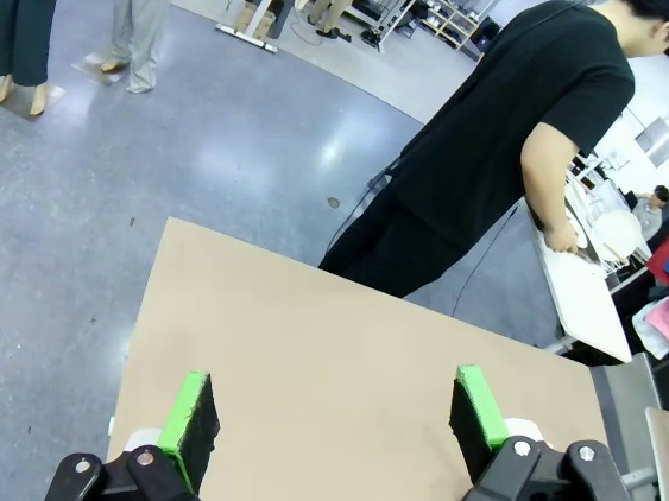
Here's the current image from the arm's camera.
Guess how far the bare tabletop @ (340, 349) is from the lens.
roughly 0.647 metres
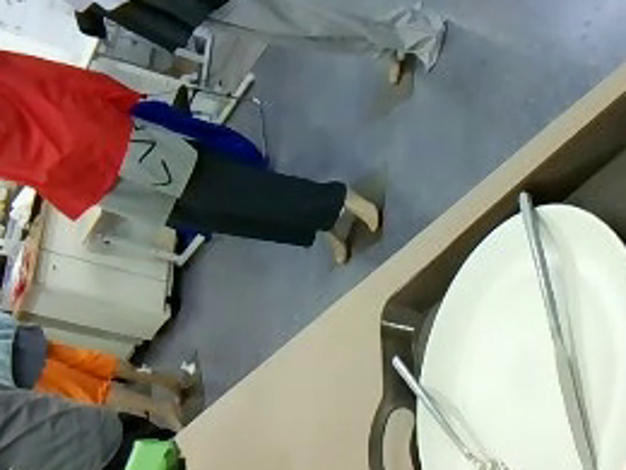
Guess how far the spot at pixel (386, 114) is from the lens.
roughly 2.865 metres
